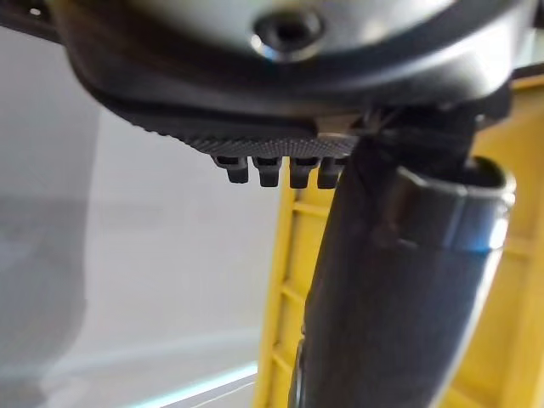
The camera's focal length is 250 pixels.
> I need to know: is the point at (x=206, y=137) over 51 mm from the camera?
yes
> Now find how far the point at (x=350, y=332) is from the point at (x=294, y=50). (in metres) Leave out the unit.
0.065
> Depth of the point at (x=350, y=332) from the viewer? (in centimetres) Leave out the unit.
6.5
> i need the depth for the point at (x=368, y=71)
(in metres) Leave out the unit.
0.045
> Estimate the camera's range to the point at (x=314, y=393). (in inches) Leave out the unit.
3.1
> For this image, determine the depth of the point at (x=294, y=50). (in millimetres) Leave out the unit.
47
